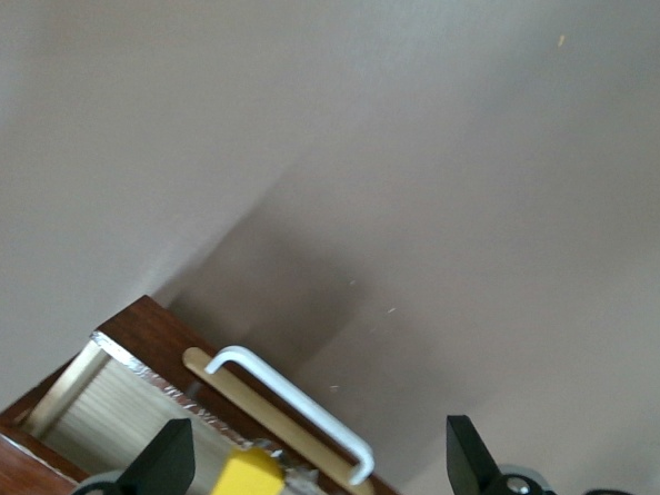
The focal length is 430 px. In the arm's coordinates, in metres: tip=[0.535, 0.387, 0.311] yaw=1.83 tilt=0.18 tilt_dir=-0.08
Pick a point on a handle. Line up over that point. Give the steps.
Handle: at (322, 419)
Where the gripper would land: (353, 240)
Offset right in the image ~ -0.021 m
Offset up in the image ~ -0.119 m
Image right, in the arm's axes = (cos(yaw), sin(yaw)) = (cos(1.83), sin(1.83)) = (-0.256, 0.967)
Image up, in the arm's axes = (-sin(yaw), cos(yaw)) = (-0.967, -0.256)
Move = offset right * image right + offset up * image up = -0.021 * (-0.256, 0.967) + (-0.119) * (-0.967, -0.256) = (0.120, 0.010) m
Goal = tip + move = (0.535, 0.387) + (0.120, 0.010) = (0.655, 0.397) m
Length of the move = sqrt(0.120**2 + 0.010**2) = 0.120 m
Lined up already (within 0.02 m)? 0.120 >= 0.02, so no
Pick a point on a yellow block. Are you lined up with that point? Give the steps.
Yellow block: at (249, 486)
Where the gripper would land: (353, 240)
Offset right in the image ~ -0.076 m
Offset up in the image ~ -0.155 m
Image right, in the arm's axes = (cos(yaw), sin(yaw)) = (cos(1.83), sin(1.83)) = (-0.256, 0.967)
Image up, in the arm's axes = (-sin(yaw), cos(yaw)) = (-0.967, -0.256)
Move = offset right * image right + offset up * image up = -0.076 * (-0.256, 0.967) + (-0.155) * (-0.967, -0.256) = (0.169, -0.034) m
Goal = tip + move = (0.535, 0.387) + (0.169, -0.034) = (0.704, 0.353) m
Length of the move = sqrt(0.169**2 + (-0.034)**2) = 0.172 m
Lined up (within 0.02 m)? 0.172 >= 0.02, so no
